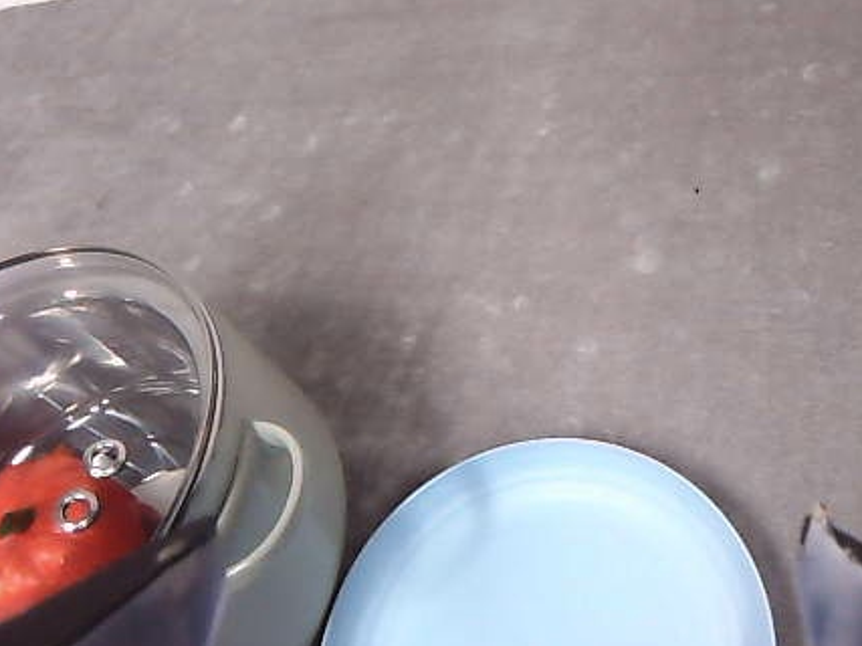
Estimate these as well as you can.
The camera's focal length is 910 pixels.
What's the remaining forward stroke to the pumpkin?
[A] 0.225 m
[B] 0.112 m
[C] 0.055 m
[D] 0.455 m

A

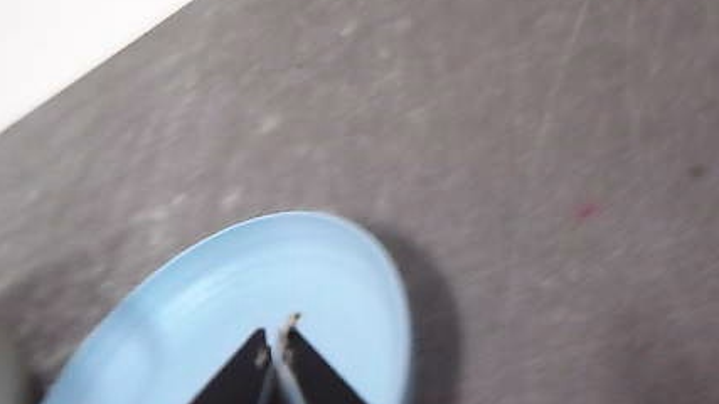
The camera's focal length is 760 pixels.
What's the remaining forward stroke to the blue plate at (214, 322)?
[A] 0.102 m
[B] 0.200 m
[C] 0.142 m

B

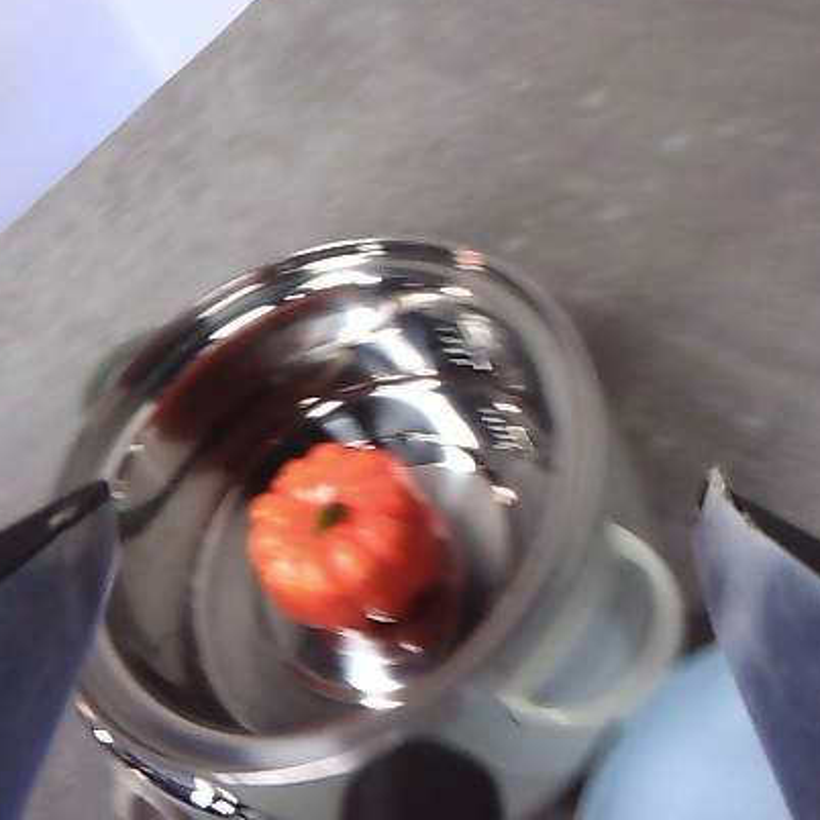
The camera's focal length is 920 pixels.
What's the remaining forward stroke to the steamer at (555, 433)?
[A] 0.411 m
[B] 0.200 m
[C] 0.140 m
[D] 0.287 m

B

